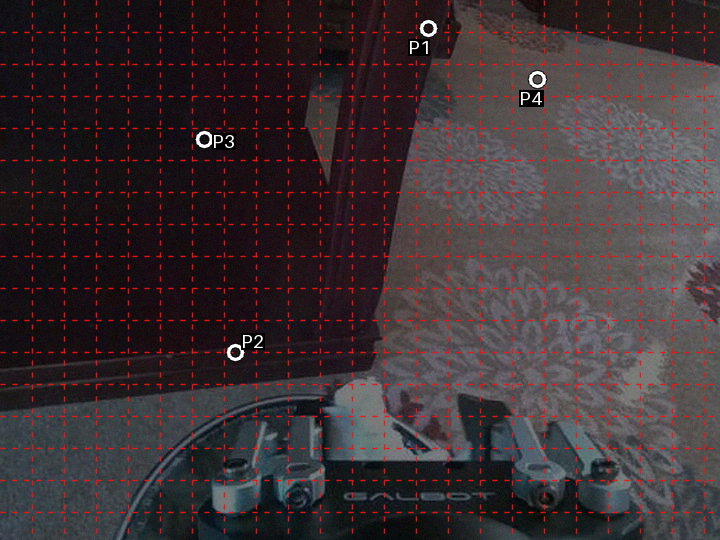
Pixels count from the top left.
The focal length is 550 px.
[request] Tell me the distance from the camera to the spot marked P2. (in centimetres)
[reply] 62 cm.
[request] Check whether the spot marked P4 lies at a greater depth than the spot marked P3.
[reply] Yep.
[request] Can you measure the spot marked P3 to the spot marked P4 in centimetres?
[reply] 101 cm.
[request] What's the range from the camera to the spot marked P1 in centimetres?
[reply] 46 cm.
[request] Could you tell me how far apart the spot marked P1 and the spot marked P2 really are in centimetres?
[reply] 39 cm.
